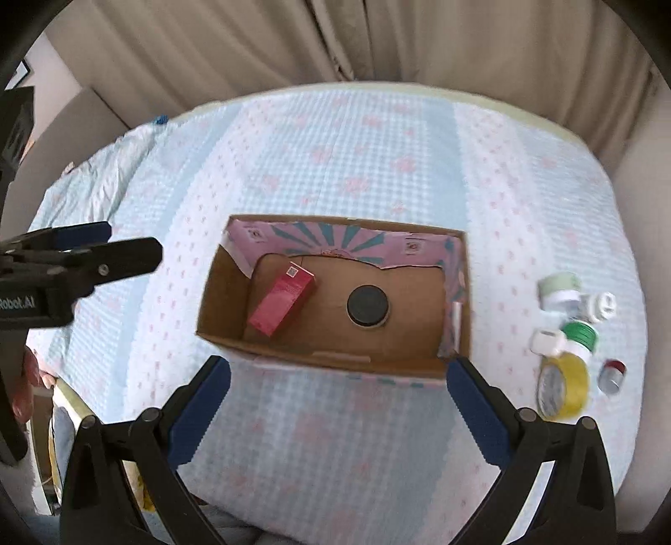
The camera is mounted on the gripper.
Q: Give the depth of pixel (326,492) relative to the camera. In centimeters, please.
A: Somewhere near 26.6cm.
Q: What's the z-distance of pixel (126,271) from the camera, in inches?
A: 3.2in from the camera.
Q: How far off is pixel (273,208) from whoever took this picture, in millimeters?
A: Estimated at 432mm.
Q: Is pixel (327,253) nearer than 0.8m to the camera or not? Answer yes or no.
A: yes
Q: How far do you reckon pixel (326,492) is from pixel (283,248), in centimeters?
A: I get 36.1cm.
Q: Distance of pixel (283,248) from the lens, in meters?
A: Depth: 0.376m.
